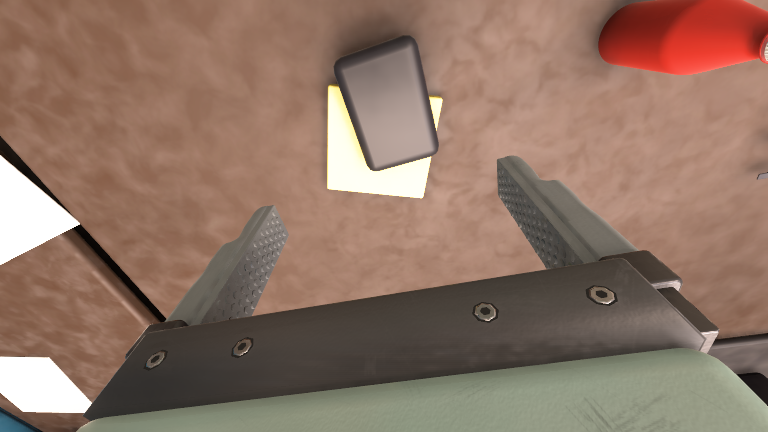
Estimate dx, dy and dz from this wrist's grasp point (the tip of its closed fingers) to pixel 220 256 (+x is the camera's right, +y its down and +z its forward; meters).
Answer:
(-0.066, 0.025, -0.031)

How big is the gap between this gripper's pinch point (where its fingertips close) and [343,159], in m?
0.240

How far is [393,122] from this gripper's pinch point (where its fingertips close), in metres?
0.200

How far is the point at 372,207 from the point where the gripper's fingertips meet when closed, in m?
0.279

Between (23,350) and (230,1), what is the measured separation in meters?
0.869

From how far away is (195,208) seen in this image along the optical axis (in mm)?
434

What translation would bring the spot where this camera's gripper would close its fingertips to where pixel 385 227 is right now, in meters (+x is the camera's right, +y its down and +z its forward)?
(0.002, 0.025, 0.297)

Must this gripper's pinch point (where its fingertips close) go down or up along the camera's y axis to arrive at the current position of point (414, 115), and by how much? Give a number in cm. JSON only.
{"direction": "up", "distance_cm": 10.0}

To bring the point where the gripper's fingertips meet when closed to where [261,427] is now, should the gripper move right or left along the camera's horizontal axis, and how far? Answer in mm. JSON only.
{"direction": "left", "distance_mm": 20}

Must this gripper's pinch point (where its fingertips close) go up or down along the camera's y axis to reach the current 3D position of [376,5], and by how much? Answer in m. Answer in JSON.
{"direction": "up", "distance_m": 0.205}

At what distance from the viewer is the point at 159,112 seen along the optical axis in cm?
36.3

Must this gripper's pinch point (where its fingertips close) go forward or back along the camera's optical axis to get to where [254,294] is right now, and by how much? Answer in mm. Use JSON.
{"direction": "back", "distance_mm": 31}

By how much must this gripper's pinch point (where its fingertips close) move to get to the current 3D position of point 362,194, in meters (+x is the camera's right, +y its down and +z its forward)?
(-0.030, -0.022, 0.268)

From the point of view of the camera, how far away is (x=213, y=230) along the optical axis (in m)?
0.454

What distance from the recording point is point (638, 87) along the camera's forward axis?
0.345 meters

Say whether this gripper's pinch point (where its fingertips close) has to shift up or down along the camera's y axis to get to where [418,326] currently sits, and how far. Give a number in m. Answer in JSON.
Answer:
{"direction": "down", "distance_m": 0.030}

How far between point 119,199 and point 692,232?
83.7cm

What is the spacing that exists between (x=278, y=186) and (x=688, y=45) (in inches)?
16.87

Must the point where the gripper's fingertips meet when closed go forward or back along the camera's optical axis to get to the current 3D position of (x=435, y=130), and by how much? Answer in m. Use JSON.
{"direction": "forward", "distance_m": 0.189}

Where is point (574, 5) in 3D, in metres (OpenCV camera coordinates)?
(0.192, -0.213, 0.305)
